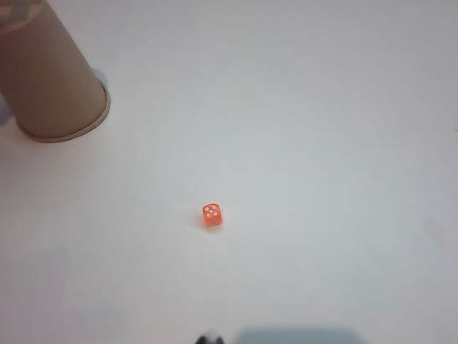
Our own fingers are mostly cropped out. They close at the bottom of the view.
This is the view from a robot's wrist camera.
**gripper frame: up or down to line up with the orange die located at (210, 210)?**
down

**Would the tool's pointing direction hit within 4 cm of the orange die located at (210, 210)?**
no

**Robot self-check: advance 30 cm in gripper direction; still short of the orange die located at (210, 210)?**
no

